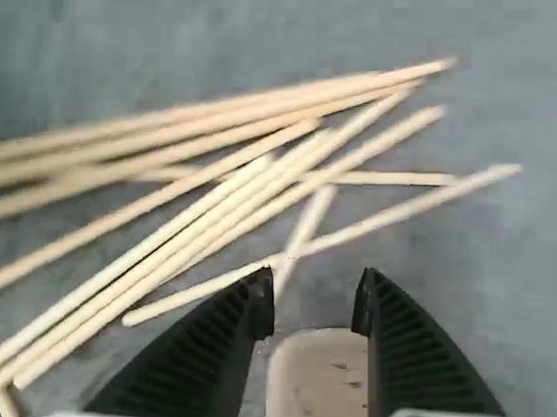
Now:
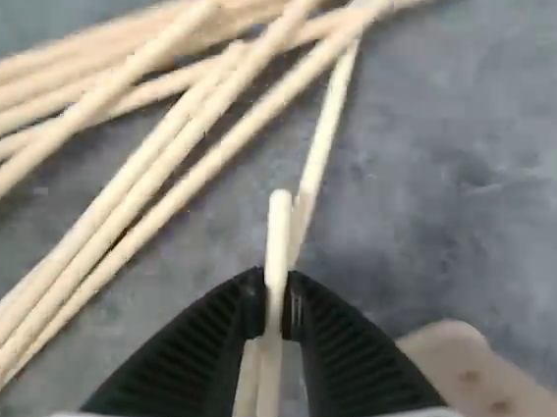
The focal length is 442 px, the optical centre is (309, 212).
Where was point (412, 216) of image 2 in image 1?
[403, 222]
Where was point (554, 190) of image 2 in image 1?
[506, 214]
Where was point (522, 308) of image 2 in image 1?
[478, 301]
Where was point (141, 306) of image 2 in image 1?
[203, 268]
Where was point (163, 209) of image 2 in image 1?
[232, 197]
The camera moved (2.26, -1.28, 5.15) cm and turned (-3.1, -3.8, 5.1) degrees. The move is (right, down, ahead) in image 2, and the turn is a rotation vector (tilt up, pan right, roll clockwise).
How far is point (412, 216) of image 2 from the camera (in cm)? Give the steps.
Match in image 1: (403, 222)
Lens distortion: small
Corrected for the turn = (403, 222) rotated by (3.1, 3.8, -5.1) degrees = (434, 188)
Shift in y = 188 - 216 = -28 px
Pixels from centre = 188 - 212 = -24 px
Depth = (focal length · move down - pixels from centre · move ahead) / shift = (442 · (-1.28) - (-24) · 5.15) / (-28) = (-565.76 - (-123.6)) / (-28) = -442.16 / (-28) = 15.8 cm
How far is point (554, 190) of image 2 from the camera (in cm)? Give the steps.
Match in image 1: (506, 214)
Lens distortion: small
Corrected for the turn = (506, 214) rotated by (3.1, 3.8, -5.1) degrees = (541, 170)
Shift in y = 170 - 190 = -20 px
Pixels from centre = 170 - 212 = -42 px
Depth = (focal length · move down - pixels from centre · move ahead) / shift = (442 · (-1.28) - (-42) · 5.15) / (-20) = (-565.76 - (-216.3)) / (-20) = -349.46 / (-20) = 17.5 cm
